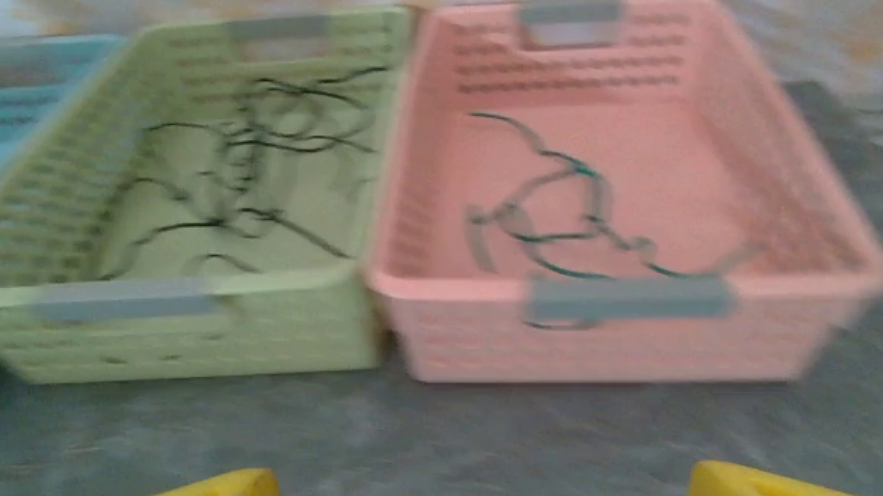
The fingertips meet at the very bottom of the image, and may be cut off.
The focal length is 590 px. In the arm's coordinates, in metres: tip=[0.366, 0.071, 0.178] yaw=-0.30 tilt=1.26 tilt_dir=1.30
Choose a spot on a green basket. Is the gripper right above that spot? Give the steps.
Green basket: pixel (71, 213)
Where the gripper would land: below the picture
Error right in the picture: about -0.260 m
Error up in the picture: about 0.238 m
Picture right, in the arm's axes = (cos(yaw), sin(yaw)) = (cos(-0.30), sin(-0.30)) = (0.955, -0.296)
Picture up, in the arm's axes = (-sin(yaw), cos(yaw)) = (0.296, 0.955)
Move = error right * picture right + error up * picture up = -0.260 * (0.955, -0.296) + 0.238 * (0.296, 0.955) = (-0.178, 0.304) m
Goal = tip + move = (0.366, 0.071) + (-0.178, 0.304) = (0.188, 0.375) m
Distance to move = sqrt((-0.178)^2 + 0.304^2) = 0.352 m
Lined up (within 0.02 m)? 0.352 >= 0.02, so no
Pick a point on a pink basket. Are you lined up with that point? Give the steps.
Pink basket: pixel (716, 168)
Where the gripper would land: below the picture
Error right in the picture: about 0.149 m
Error up in the picture: about 0.295 m
Picture right, in the arm's axes = (cos(yaw), sin(yaw)) = (cos(-0.30), sin(-0.30)) = (0.955, -0.296)
Picture up, in the arm's axes = (-sin(yaw), cos(yaw)) = (0.296, 0.955)
Move = error right * picture right + error up * picture up = 0.149 * (0.955, -0.296) + 0.295 * (0.296, 0.955) = (0.230, 0.238) m
Goal = tip + move = (0.366, 0.071) + (0.230, 0.238) = (0.596, 0.309) m
Distance to move = sqrt(0.230^2 + 0.238^2) = 0.331 m
Lined up (within 0.02 m)? 0.331 >= 0.02, so no
